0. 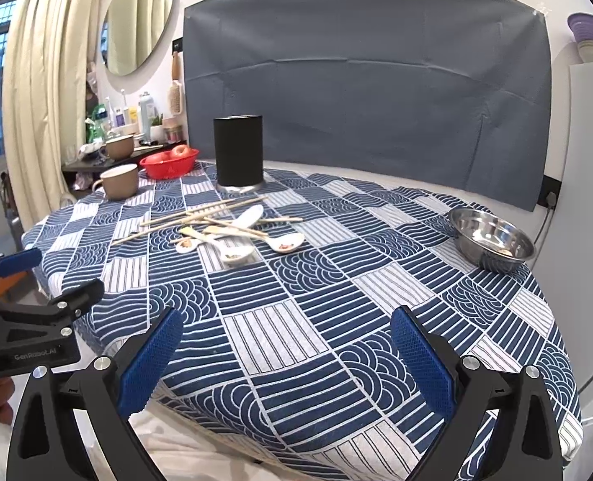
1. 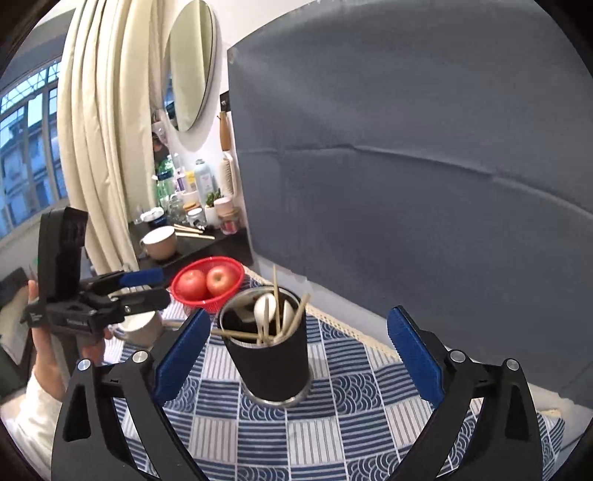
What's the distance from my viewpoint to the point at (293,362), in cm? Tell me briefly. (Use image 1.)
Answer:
That's 25.0 cm.
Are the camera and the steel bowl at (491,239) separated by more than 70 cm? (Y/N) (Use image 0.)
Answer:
N
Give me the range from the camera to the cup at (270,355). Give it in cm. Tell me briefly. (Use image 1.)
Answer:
Looks like 22.4 cm.
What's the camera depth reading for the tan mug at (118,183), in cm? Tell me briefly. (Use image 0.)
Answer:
About 48.1 cm.
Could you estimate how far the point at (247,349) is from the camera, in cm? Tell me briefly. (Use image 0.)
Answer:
20.3 cm, roughly.
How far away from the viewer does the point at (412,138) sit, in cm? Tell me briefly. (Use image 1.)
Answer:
I'd say 25.1 cm.
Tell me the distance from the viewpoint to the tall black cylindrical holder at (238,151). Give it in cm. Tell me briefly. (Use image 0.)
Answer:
I'd estimate 49.8 cm.
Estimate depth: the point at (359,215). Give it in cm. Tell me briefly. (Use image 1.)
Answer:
About 37.2 cm.
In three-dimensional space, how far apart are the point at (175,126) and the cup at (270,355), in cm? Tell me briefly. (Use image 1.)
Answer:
Approximately 110.0 cm.
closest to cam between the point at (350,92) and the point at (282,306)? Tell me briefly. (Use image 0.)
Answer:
The point at (282,306), by the look of it.
